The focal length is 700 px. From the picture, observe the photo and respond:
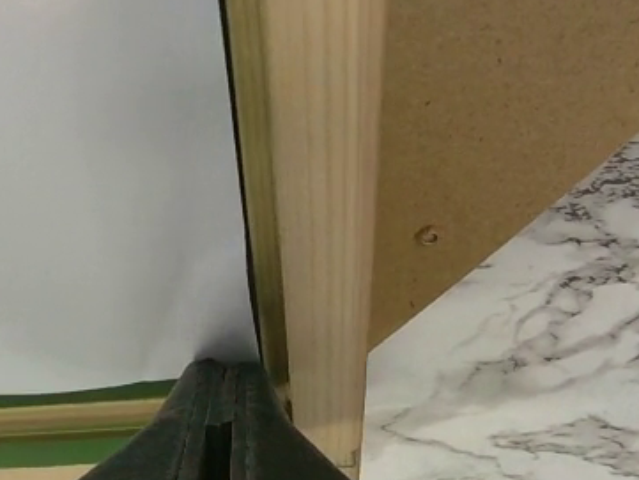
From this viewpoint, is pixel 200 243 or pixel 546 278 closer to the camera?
pixel 200 243

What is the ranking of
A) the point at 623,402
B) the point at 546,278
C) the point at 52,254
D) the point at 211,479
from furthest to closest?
1. the point at 623,402
2. the point at 546,278
3. the point at 52,254
4. the point at 211,479

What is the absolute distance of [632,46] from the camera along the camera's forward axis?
11.5 cm

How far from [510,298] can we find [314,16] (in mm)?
93

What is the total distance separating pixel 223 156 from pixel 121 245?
27mm

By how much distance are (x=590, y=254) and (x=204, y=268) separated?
0.080 metres

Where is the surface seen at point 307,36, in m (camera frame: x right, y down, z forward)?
(-0.002, -0.024, 0.085)

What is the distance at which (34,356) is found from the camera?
0.144m

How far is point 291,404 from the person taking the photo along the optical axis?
130 millimetres

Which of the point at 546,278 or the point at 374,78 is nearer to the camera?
the point at 374,78

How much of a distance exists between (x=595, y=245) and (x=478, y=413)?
0.059 m

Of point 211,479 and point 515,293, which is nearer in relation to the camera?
point 211,479

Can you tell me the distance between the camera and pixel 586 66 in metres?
0.117

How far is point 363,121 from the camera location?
0.306 ft

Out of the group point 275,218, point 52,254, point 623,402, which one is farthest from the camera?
point 623,402

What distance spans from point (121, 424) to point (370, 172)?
0.313 feet

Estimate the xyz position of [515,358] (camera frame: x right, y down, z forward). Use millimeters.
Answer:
(47, 29, 170)

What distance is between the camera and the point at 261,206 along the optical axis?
0.358 ft

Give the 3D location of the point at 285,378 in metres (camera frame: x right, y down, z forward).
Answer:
(-0.006, 0.025, 0.127)

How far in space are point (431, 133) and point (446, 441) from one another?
10.3 centimetres

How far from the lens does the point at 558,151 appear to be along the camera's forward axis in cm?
12.6

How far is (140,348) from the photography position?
0.144 metres

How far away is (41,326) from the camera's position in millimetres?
139
